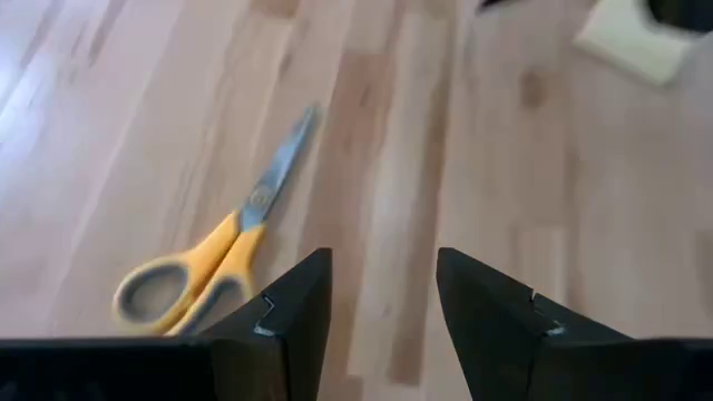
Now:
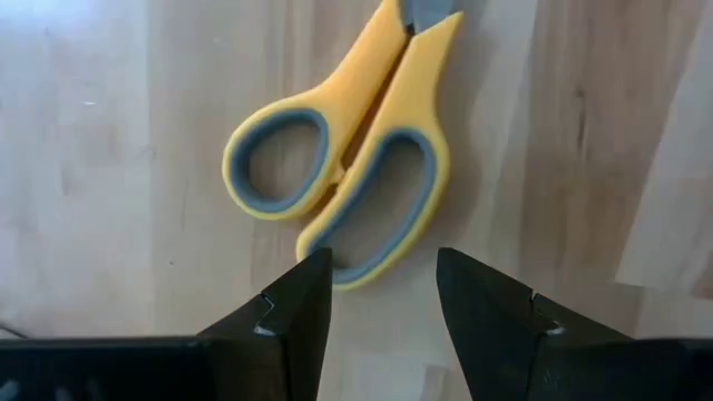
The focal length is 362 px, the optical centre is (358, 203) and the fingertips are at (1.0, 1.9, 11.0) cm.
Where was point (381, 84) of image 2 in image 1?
[221, 255]
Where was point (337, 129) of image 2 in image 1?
[192, 277]
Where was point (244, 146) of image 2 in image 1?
[134, 283]
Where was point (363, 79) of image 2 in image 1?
[212, 251]
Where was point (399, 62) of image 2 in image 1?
[232, 245]
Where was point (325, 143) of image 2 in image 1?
[183, 283]
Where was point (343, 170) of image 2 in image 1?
[191, 301]
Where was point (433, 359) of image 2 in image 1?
out of view
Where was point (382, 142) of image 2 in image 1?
[218, 284]
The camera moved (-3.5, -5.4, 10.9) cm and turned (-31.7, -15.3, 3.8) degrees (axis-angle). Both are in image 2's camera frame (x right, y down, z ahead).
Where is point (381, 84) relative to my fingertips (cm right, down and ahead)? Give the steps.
In image 1: (221, 255)
Lens distortion: small
Corrected for the turn = (221, 255) rotated by (31.7, 15.3, -3.8) degrees = (317, 54)
Shift in x = 317 − 381 = -64 px
Pixels from centre = 317 − 358 = -41 px
Depth = (focal length × move right − pixels from centre × move ahead) / shift = (362 × (-3.5) − (-41) × 10.9) / (-64) = (-1267 − (-446.9)) / (-64) = -820.1 / (-64) = 12.8 cm
Right of the camera = (x − centre x) × depth / focal length = (381 − 358) × 12.8 / 362 = 0.8 cm
Down from the camera = (y − centre y) × depth / focal length = (84 − 203) × 12.8 / 362 = -4.2 cm
From the fingertips = (right, down, depth) − fingertips = (0.8, -4.2, 12.8) − (1.0, 1.9, 11.0) = (-0.2, -6.1, 1.8) cm
Between the fingers? no
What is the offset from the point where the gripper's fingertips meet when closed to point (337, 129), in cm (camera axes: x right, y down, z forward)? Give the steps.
In image 1: (192, 277)
Lens distortion: small
Corrected for the turn = (192, 277) rotated by (31.7, 15.3, -3.8) degrees = (295, 79)
Shift in y = 79 − 129 = -50 px
Pixels from centre = 79 − 203 = -124 px
Depth = (focal length × move down − pixels from centre × move ahead) / shift = (362 × (-5.4) − (-124) × 10.9) / (-50) = (-1954.8 − (-1351.6)) / (-50) = -603.2 / (-50) = 12.1 cm
Right of the camera = (x − centre x) × depth / focal length = (337 − 358) × 12.1 / 362 = -0.7 cm
Down from the camera = (y − centre y) × depth / focal length = (129 − 203) × 12.1 / 362 = -2.5 cm
From the fingertips = (right, down, depth) − fingertips = (-0.7, -2.5, 12.1) − (1.0, 1.9, 11.0) = (-1.7, -4.4, 1.1) cm
Between the fingers? no
